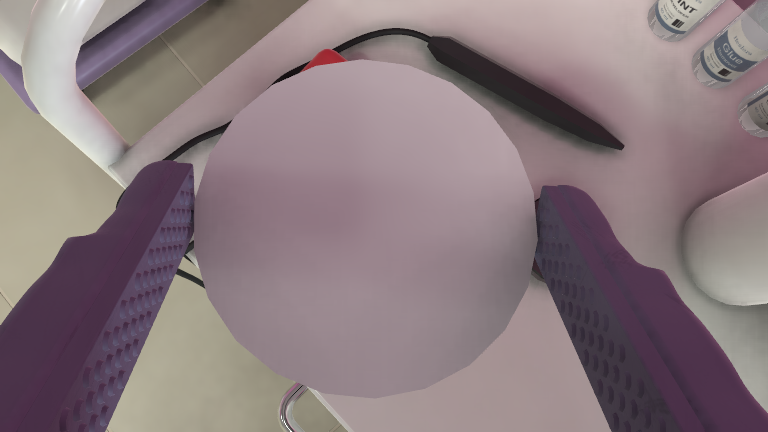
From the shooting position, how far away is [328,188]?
0.532 feet

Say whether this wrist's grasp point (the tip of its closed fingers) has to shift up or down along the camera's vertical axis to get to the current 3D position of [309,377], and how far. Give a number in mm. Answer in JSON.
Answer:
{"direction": "down", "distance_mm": 36}

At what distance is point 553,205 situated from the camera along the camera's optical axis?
0.157m

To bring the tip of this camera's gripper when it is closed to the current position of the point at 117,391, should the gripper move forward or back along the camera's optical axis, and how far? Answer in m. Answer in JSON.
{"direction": "back", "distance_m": 0.054}

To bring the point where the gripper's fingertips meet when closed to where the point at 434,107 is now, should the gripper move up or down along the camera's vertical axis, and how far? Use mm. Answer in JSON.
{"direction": "up", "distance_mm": 23}

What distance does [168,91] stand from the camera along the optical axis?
1.222 m

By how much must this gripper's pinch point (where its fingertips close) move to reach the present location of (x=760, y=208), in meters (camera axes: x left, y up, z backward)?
(-0.190, 0.002, -0.191)

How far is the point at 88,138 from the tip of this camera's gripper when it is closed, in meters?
0.262

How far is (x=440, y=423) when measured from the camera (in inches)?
16.10

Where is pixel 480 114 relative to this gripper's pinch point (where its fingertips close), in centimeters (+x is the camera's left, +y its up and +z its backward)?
(-2.6, 2.1, 0.0)

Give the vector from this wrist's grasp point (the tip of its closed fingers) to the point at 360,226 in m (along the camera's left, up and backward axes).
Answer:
(0.001, -0.005, 0.007)

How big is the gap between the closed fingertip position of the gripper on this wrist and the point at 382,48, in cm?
30.2

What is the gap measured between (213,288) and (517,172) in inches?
2.87

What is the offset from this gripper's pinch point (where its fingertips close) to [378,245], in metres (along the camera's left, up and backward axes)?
(-0.003, -0.009, 0.008)

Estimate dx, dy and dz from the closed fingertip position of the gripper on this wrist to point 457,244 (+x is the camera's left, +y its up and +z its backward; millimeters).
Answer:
(-20, -9, 6)

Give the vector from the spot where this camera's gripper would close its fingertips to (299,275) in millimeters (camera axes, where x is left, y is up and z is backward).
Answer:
(15, -15, 10)

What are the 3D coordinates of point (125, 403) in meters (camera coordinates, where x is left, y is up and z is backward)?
(0.399, -0.289, -1.116)

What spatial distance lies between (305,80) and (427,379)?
0.239 feet

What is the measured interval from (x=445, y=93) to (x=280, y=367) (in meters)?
0.072

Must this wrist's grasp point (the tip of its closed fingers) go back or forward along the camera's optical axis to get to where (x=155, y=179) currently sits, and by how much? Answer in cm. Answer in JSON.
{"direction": "back", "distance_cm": 1.8}
